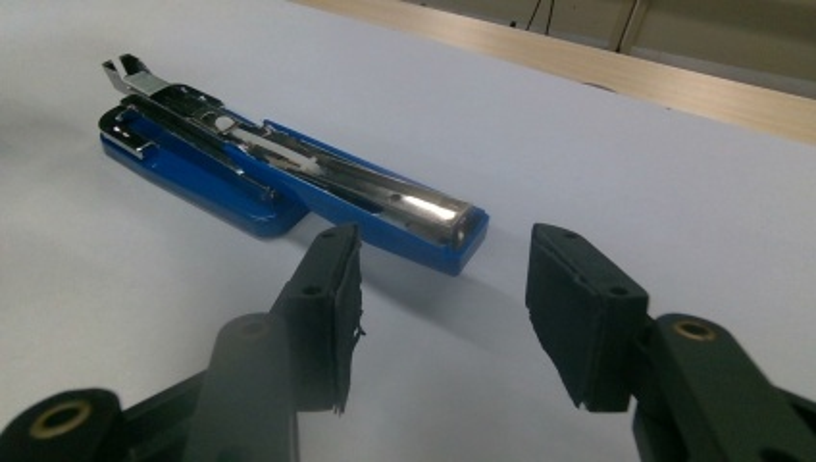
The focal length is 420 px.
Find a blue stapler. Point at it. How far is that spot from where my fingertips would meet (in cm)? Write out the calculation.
Where the fingertips would meet: at (440, 262), depth ≈ 11.2 cm
Blue stapler: at (253, 170), depth ≈ 17.8 cm
Forward = object depth − fingertip depth = 17.8 − 11.2 = 6.6 cm
Right of the fingertips ≈ -7.4 cm
Down from the fingertips ≈ -3.4 cm
Straight-line distance = √(forward² + right² + down²) = √(6.6² + (-7.4)² + (-3.4)²) = 10.5 cm
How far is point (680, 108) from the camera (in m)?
0.282
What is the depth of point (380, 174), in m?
0.156
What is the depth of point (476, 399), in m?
0.137
